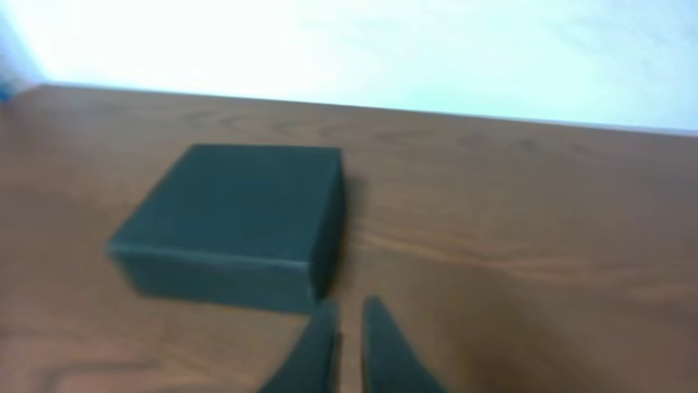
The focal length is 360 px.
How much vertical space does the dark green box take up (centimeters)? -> 8.3
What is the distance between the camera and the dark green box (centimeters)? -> 34.0
